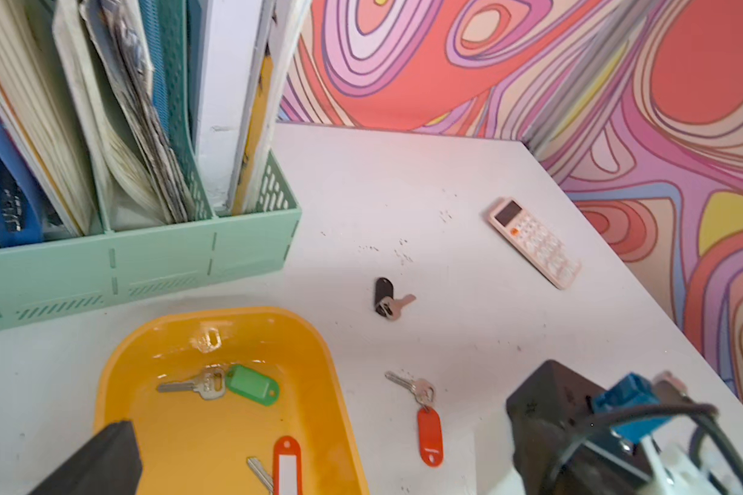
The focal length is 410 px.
Query: If the image is turned a quarter turn clockwise, does the red-orange tag at (426, 416) end up higher or lower than the red-tagged key at (288, 454)?
Result: Lower
Query: Which object has less sideways clearance from the picture's right border, the red-orange tag at (426, 416) or the red-tagged key at (288, 454)?
Result: The red-orange tag
